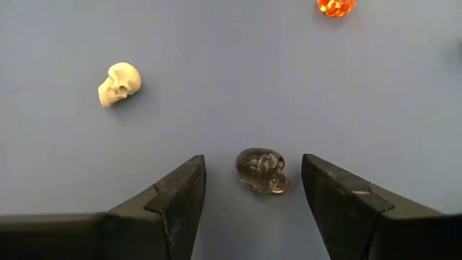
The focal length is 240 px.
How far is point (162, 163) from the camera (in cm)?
11.1
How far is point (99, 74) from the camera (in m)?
0.130
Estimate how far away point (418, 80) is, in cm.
13.7
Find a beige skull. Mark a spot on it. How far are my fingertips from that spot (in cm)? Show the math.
Where the fingertips would meet: pixel (252, 168), depth ≈ 10.9 cm
Beige skull: pixel (120, 85), depth ≈ 11.5 cm
Forward = object depth - fingertip depth = 11.5 - 10.9 = 0.6 cm
Right of the fingertips ≈ -6.4 cm
Down from the fingertips ≈ -4.0 cm
Total distance = √(forward² + right² + down²) = √(0.6² + (-6.4)² + (-4.0)²) = 7.6 cm
